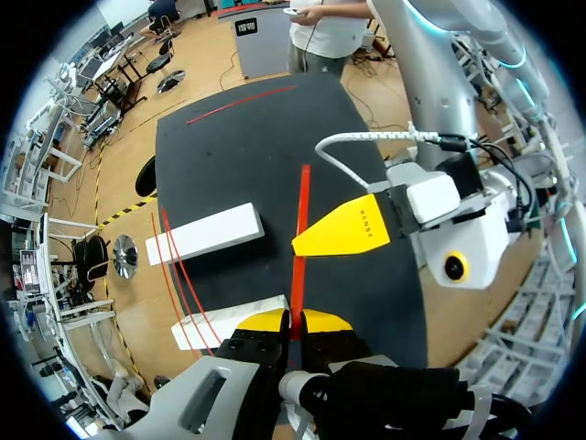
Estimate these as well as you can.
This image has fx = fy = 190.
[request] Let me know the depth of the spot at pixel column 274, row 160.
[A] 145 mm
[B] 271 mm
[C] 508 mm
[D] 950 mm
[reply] C
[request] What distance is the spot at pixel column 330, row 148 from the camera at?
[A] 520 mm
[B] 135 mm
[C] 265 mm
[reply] A
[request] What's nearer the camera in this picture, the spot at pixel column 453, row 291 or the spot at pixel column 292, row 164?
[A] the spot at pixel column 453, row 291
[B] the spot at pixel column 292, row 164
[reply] B
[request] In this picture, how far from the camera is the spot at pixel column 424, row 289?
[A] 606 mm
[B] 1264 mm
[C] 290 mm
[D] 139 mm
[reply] B
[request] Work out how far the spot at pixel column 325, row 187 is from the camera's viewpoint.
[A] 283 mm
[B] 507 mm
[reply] B
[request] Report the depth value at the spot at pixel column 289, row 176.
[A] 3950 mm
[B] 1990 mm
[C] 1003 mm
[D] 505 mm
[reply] D
